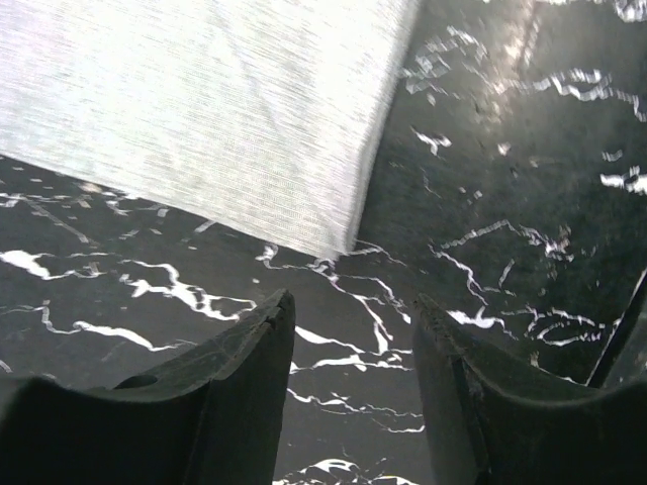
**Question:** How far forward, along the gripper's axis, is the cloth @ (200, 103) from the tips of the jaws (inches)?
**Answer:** About 4.3 inches, forward only.

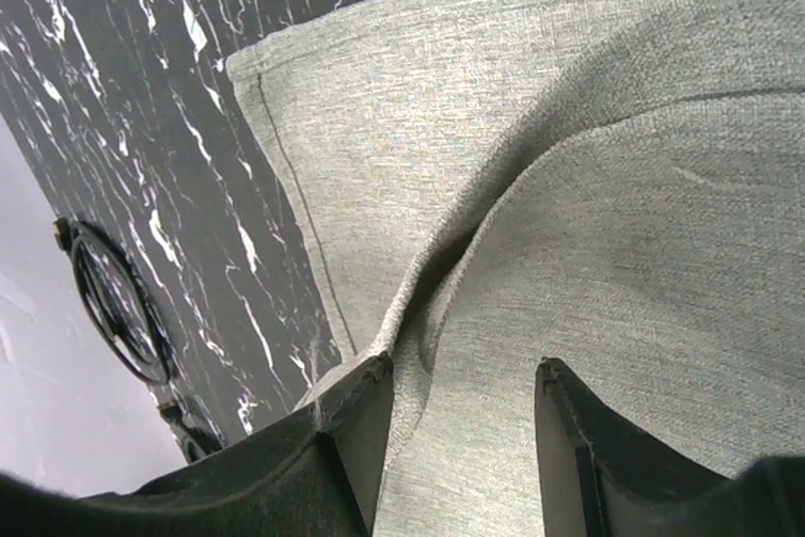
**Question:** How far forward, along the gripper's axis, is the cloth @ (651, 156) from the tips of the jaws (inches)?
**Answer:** About 1.6 inches, forward only.

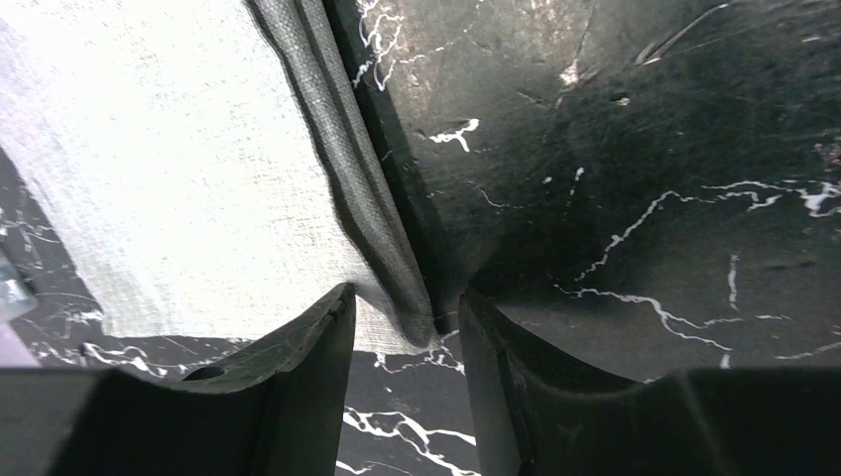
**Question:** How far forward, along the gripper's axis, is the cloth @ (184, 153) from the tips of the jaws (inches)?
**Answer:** About 2.5 inches, forward only.

